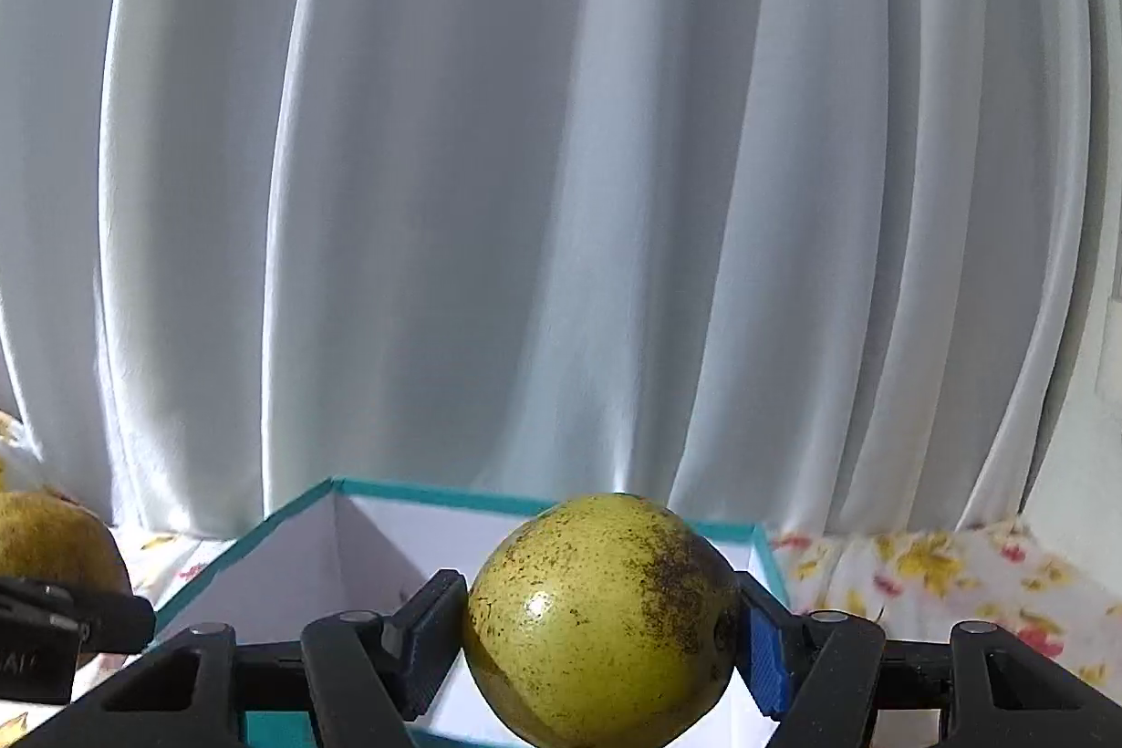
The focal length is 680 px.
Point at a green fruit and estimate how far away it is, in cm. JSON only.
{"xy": [602, 628], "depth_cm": 10.5}
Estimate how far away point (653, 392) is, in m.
0.54
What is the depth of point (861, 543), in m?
0.59
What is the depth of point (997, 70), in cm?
45.1
